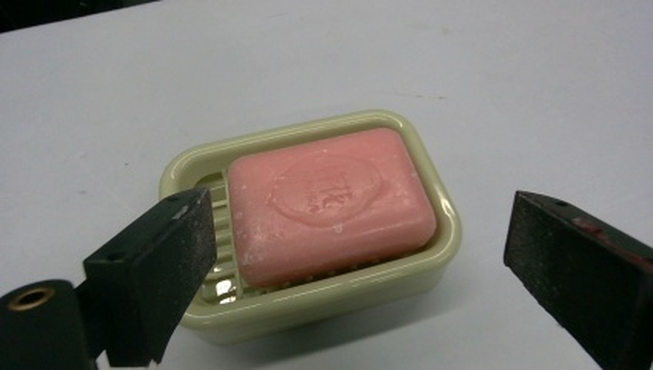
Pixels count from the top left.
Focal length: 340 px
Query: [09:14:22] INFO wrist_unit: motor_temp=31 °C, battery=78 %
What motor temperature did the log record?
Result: 31 °C
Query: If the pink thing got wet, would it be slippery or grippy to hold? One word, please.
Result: Slippery
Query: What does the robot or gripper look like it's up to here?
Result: It seems to be lining up to grasp the soap or the dish it sits in.
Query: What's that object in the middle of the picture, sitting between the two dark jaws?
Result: A bar of soap in a dish
Query: how far apart the surface at (174, 304) and the surface at (82, 124)
Answer in inches. Answer in JSON.
Result: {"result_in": 7.8}
